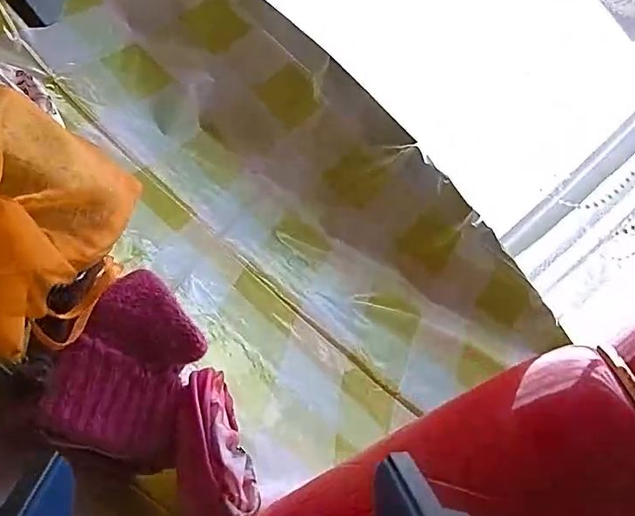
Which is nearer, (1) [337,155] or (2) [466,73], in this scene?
(1) [337,155]

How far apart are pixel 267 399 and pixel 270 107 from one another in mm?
325

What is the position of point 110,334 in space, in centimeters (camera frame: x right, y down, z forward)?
(-6.7, 2.4, 16.4)

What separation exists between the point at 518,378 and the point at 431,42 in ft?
1.793

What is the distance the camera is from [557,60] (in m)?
0.617

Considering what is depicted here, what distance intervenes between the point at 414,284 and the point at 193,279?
0.930 ft

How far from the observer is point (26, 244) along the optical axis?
0.104 meters

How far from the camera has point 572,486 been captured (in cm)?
13.1

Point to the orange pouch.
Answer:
(9,189)

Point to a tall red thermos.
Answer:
(522, 493)

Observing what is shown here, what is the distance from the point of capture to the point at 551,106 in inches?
25.42

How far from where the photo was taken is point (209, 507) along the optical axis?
165mm

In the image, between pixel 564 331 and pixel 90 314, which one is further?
pixel 564 331

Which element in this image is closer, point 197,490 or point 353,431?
point 197,490

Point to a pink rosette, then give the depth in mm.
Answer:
(213, 459), 167 mm

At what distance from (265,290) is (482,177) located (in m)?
0.416

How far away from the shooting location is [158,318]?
17.5 cm

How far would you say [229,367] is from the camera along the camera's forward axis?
0.299m

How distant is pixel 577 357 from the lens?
0.556 feet

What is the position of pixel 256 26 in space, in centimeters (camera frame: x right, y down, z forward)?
(-5.6, -24.7, 53.0)
